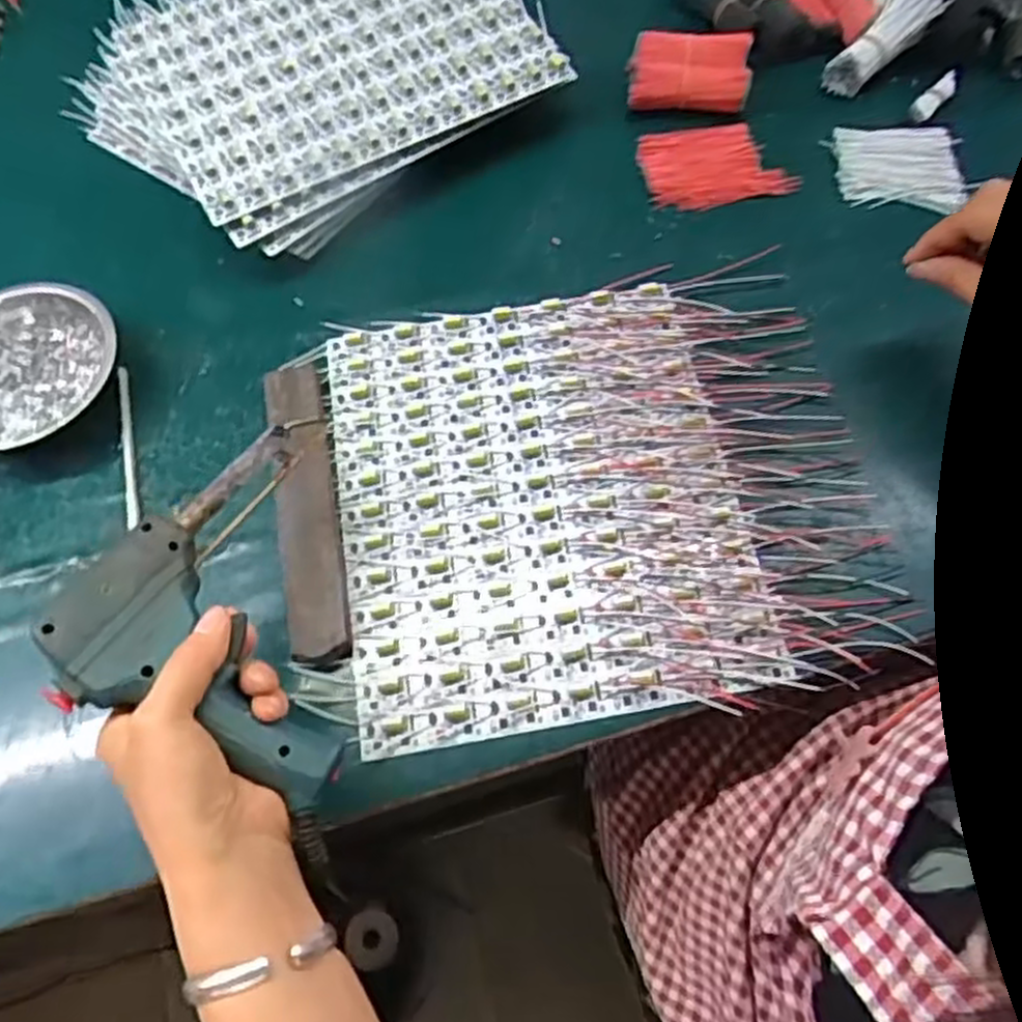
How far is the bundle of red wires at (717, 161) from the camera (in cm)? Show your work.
Edges: (650, 197), (798, 177)
Real size: about 11.2 cm
Apparent size = sqrt((798 - 650)^2 + (197 - 177)^2) = 149 px
Focal length: about 820 px
Depth = focal length * real size / apparent size = 820 * 11.2 / 149 = 61.6 cm
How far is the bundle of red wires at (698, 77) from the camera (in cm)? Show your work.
Edges: (628, 71), (752, 73)
Real size: about 9.5 cm
Apparent size = sqrt((752 - 628)^2 + (73 - 71)^2) = 124 px
Depth = focal length * real size / apparent size = 820 * 9.5 / 124 = 62.8 cm
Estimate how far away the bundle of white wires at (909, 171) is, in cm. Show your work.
Edges: (837, 187), (976, 185)
Real size: about 10.3 cm
Apparent size = sqrt((976 - 837)^2 + (187 - 185)^2) = 139 px
Depth = focal length * real size / apparent size = 820 * 10.3 / 139 = 60.8 cm
